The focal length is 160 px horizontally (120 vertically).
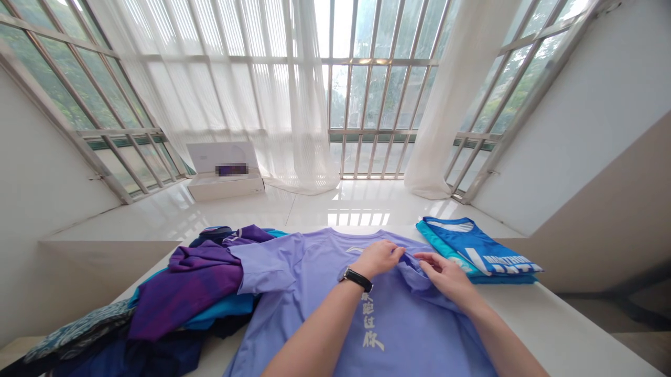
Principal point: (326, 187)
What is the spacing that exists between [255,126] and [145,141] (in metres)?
0.60

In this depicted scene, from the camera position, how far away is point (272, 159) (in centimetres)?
103.9

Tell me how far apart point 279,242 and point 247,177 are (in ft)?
2.50

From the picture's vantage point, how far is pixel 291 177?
1.05 meters

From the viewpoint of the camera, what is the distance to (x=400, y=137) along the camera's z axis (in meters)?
1.08

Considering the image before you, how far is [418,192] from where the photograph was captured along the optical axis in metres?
0.93

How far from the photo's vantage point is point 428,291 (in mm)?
332

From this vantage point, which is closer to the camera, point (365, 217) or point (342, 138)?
point (342, 138)

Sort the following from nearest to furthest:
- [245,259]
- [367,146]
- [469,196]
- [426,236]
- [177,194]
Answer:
[245,259] < [426,236] < [469,196] < [367,146] < [177,194]

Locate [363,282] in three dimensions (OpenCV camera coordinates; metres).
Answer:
(0.067, 0.230, 0.297)

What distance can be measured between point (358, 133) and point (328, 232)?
0.82 meters

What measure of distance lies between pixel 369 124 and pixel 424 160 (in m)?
0.43

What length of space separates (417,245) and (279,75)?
109.1cm

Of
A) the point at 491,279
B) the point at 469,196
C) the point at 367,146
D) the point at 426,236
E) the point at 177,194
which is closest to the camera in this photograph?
the point at 491,279

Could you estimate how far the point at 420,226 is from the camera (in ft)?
1.71

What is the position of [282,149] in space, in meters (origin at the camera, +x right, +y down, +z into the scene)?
(-0.264, -0.305, 0.978)

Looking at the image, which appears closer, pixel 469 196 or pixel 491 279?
pixel 491 279

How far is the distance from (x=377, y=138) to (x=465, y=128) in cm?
43.3

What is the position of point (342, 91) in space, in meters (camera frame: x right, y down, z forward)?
(0.088, -0.698, 0.886)

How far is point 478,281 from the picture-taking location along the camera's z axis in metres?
0.36

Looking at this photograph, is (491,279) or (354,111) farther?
(354,111)

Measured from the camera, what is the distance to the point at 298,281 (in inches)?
14.20

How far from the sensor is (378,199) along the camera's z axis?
132.3cm
